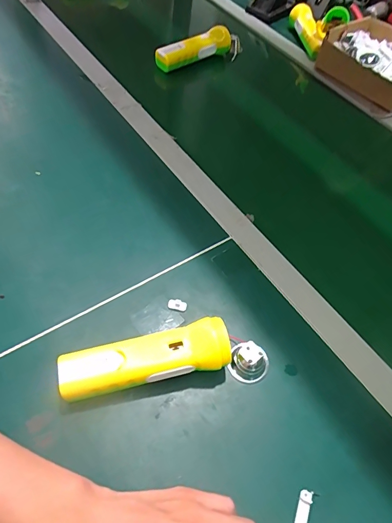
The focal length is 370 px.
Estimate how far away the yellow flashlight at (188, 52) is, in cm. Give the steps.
Edges: (156, 65), (231, 35)
True size ~ 16.4 cm
Size in pixels = sqrt((231 - 156)**2 + (65 - 35)**2) = 81 px
Depth = focal length * true size / size in pixels = 370 * 16.4 / 81 = 74.9 cm
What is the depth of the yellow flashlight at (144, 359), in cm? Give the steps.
Edges: (58, 376), (230, 340)
True size ~ 17.4 cm
Size in pixels = sqrt((230 - 58)**2 + (376 - 340)**2) = 176 px
Depth = focal length * true size / size in pixels = 370 * 17.4 / 176 = 36.6 cm
